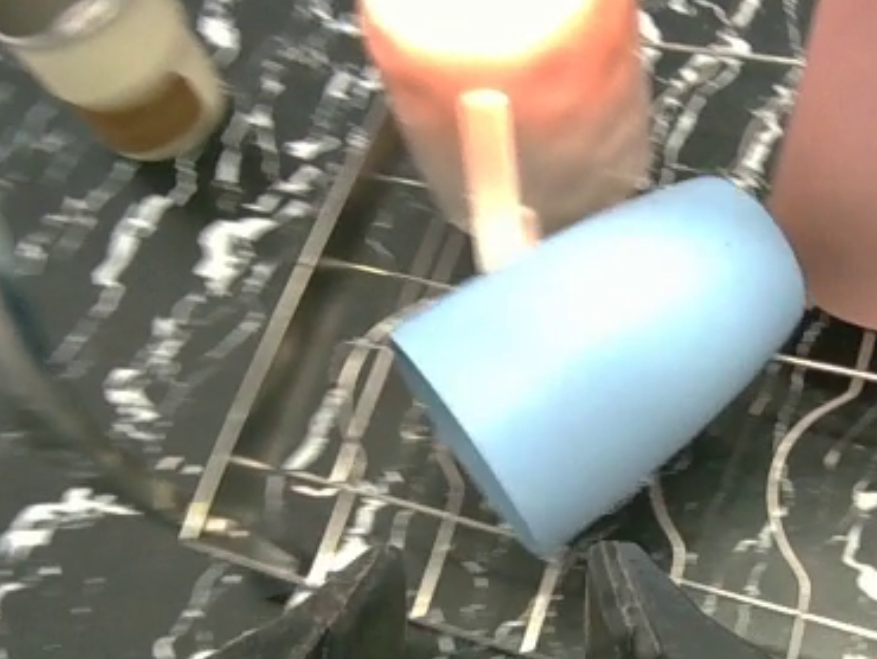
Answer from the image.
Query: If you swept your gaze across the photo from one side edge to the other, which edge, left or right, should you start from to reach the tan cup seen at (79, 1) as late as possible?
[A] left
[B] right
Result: [B]
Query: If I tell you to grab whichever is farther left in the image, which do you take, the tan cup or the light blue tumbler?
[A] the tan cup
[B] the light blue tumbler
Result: [A]
